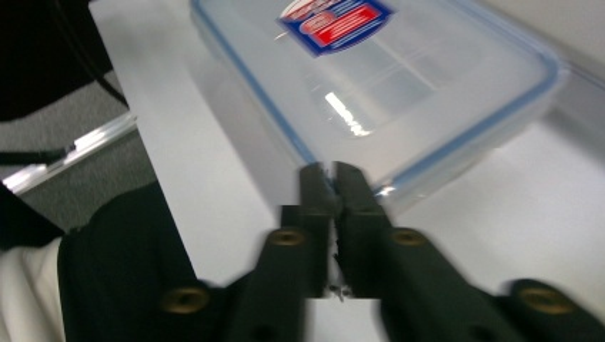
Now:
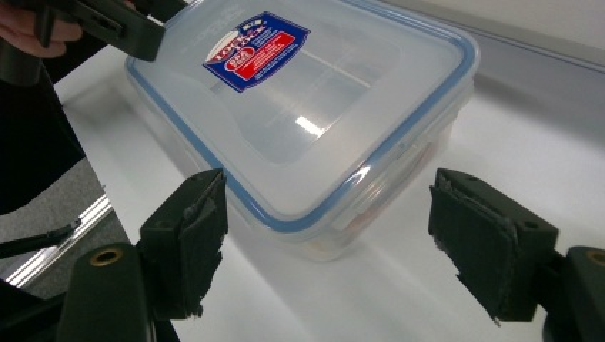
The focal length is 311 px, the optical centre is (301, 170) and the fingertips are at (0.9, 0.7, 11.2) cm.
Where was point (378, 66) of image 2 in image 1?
[455, 67]
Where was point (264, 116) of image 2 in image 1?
[332, 90]
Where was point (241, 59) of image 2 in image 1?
[319, 23]
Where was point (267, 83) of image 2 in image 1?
[338, 57]
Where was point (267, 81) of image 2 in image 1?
[341, 54]
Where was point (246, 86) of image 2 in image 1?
[320, 52]
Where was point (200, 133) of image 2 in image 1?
[268, 89]
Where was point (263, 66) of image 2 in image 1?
[341, 36]
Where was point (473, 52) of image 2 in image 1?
[556, 71]
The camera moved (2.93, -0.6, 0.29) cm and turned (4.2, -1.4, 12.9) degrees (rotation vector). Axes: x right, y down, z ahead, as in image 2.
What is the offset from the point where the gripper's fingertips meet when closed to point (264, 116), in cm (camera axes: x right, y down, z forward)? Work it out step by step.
Same point in image 1: (332, 90)
Lens distortion: small
With the camera's turn undone = (332, 90) rotated by (-4.2, 1.4, -12.9) degrees = (323, 108)
Shift in x = 323 - 264 = 59 px
Pixels from centre = 323 - 301 = 22 px
Depth = (focal length * move right - pixels from centre * move ahead) / shift = (311 * 2.93 - 22 * 0.29) / 59 = (911.23 - 6.38) / 59 = 904.85 / 59 = 15.3 cm
Right of the camera = (x - centre x) * depth / focal length = (264 - 301) * 15.3 / 311 = -1.8 cm
Down from the camera = (y - centre y) * depth / focal length = (116 - 170) * 15.3 / 311 = -2.7 cm
Offset = (right, down, depth) - fingertips = (-1.8, -2.7, 15.3) - (0.9, 0.7, 11.2) = (-2.7, -3.4, 4.1) cm
Is that point where the fingertips would close? no
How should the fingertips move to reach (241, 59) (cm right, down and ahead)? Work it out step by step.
Same point in image 1: (319, 23)
Lens distortion: small
With the camera's turn undone = (319, 23) rotated by (-4.2, 1.4, -12.9) degrees = (296, 49)
Shift in x = 296 - 241 = 55 px
Pixels from centre = 296 - 301 = -5 px
Depth = (focal length * move right - pixels from centre * move ahead) / shift = (311 * 2.93 - (-5) * 0.29) / 55 = (911.23 - (-1.45)) / 55 = 912.68 / 55 = 16.6 cm
Right of the camera = (x - centre x) * depth / focal length = (241 - 301) * 16.6 / 311 = -3.2 cm
Down from the camera = (y - centre y) * depth / focal length = (59 - 170) * 16.6 / 311 = -5.9 cm
Offset = (right, down, depth) - fingertips = (-3.2, -5.9, 16.6) - (0.9, 0.7, 11.2) = (-4.1, -6.6, 5.4) cm
Is that point where the fingertips would close? no
